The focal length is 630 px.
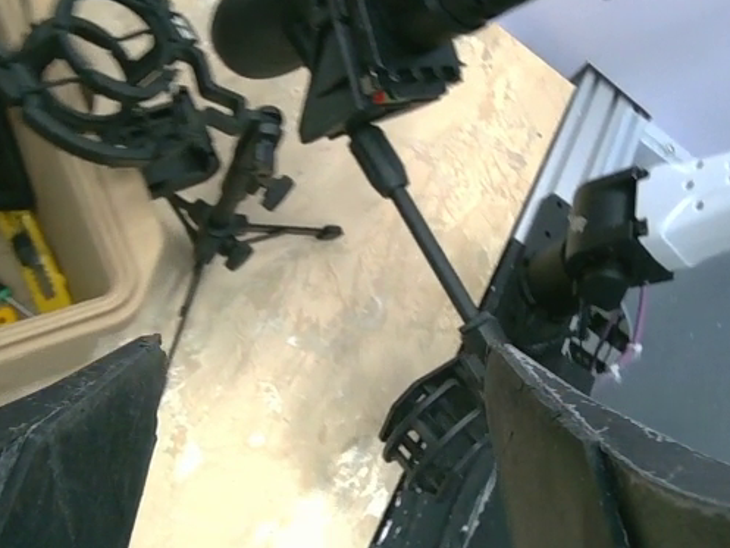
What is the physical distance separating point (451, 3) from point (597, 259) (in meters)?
0.240

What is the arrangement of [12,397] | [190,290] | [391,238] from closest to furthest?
1. [12,397]
2. [190,290]
3. [391,238]

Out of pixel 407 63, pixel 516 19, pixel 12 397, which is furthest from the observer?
pixel 516 19

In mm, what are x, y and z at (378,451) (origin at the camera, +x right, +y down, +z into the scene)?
(10, 132, 477)

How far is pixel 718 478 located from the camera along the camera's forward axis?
7.6 centimetres

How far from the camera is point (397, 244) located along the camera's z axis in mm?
545

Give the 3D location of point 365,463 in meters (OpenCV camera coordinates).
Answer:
(0.000, 0.139, 0.470)

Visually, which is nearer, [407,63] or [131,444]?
[131,444]

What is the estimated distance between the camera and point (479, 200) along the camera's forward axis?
59.9 cm

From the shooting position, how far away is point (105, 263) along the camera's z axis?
0.280 meters

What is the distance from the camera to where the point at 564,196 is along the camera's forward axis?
2.098 feet

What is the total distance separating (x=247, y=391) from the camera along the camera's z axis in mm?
452

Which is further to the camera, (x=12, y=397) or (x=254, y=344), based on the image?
(x=254, y=344)

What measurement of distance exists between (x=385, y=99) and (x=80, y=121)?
162mm

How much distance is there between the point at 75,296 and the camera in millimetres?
388

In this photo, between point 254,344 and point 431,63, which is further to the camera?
point 254,344

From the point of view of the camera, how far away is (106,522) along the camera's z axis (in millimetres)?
113

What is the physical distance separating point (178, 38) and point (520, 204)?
1.416 ft

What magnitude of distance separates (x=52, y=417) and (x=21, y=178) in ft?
1.156

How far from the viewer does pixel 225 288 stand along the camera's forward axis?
47.1 centimetres

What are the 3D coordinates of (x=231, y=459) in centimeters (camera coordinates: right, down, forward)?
(-9.1, 12.6, 43.3)

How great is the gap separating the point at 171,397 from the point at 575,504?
0.381 metres

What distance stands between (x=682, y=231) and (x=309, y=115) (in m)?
0.262
